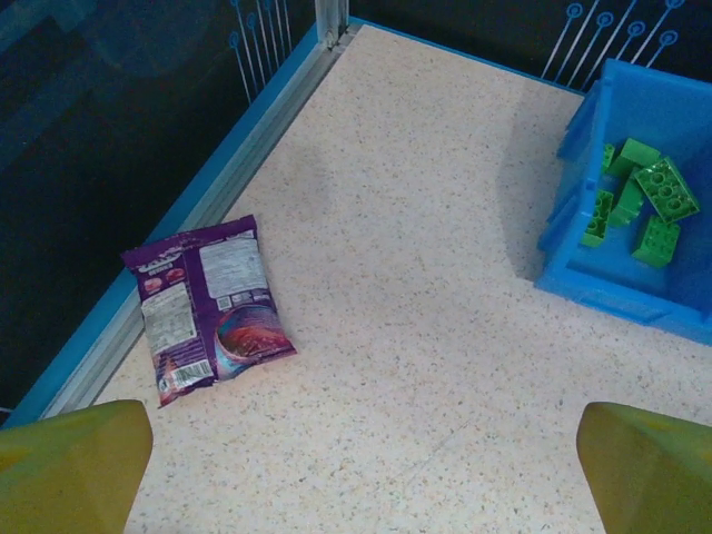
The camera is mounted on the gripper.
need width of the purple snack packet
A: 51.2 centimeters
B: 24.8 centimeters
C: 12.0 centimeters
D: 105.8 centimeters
C
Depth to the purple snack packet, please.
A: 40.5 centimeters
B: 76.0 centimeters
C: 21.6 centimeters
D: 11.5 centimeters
A
